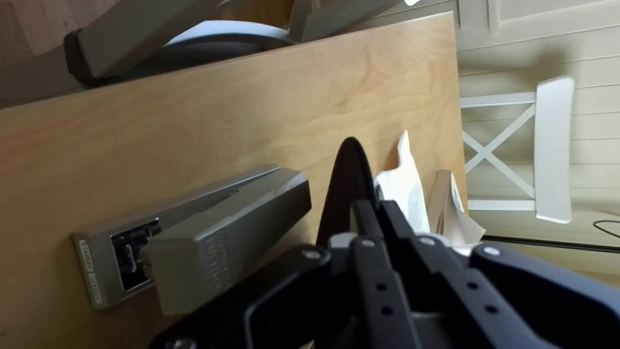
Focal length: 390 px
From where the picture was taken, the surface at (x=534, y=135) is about 121.4 cm away.
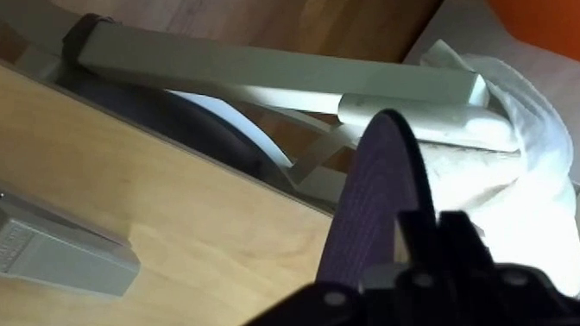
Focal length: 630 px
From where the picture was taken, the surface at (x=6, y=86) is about 36.8 cm away.
